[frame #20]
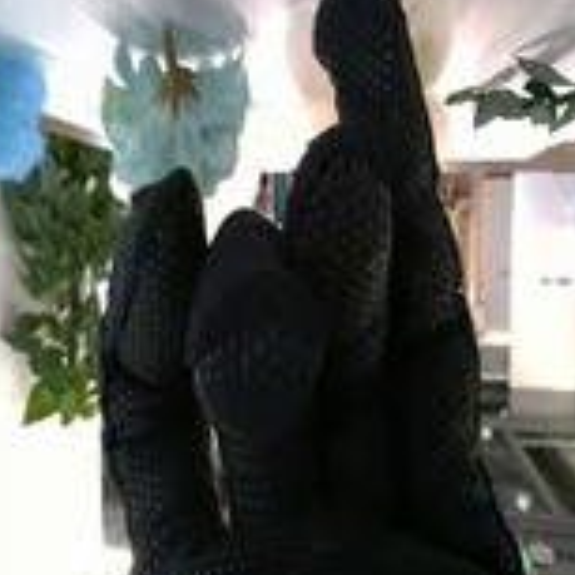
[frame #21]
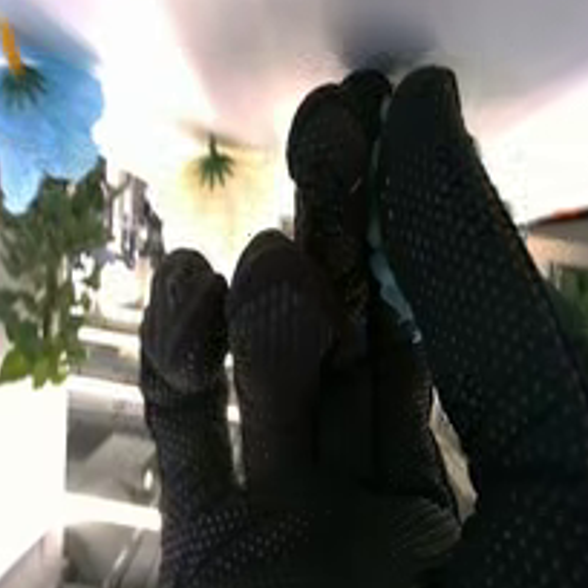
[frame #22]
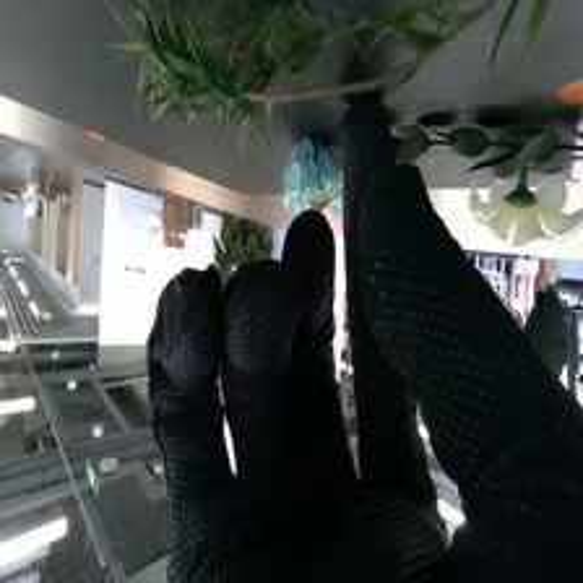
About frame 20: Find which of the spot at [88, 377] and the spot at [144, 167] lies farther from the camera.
The spot at [88, 377]
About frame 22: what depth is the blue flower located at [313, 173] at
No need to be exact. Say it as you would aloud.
Seventeen centimetres
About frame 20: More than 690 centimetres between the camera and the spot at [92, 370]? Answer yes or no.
No
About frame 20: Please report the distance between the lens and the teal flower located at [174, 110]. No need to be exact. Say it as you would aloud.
Thirteen centimetres
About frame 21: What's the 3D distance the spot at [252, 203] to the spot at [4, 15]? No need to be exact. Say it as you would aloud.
Ten centimetres
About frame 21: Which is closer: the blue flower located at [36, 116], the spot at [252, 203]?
The blue flower located at [36, 116]
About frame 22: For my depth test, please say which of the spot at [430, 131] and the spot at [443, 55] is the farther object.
The spot at [430, 131]
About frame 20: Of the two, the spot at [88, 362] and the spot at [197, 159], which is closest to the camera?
The spot at [197, 159]
